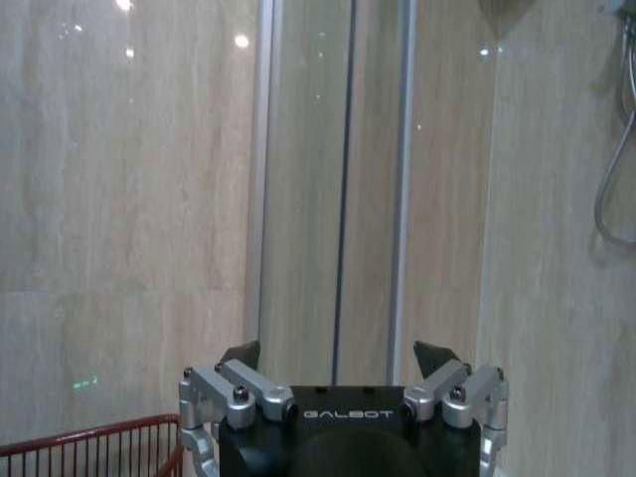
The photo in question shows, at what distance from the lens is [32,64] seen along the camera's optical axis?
58.9cm

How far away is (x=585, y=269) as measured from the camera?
869 millimetres

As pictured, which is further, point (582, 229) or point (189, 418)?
point (582, 229)

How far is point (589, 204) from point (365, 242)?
0.609m

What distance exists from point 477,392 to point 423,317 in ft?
3.111

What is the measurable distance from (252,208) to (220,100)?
0.194 m

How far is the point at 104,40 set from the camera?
24.91 inches

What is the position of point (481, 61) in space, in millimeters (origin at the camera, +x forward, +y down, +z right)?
(1105, -466, 547)

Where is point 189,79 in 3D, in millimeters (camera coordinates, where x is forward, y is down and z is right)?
(701, -265, -286)

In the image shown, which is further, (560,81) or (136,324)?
(560,81)

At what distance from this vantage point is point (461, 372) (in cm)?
15.6

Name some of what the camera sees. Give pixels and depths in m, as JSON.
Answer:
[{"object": "shower hose", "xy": [619, 152], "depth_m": 0.826}]

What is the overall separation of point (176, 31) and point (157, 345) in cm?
50.5

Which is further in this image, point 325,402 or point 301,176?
point 301,176

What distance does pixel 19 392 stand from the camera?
60.5cm

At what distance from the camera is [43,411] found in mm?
621

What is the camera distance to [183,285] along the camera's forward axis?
28.15 inches

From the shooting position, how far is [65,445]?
0.622 m
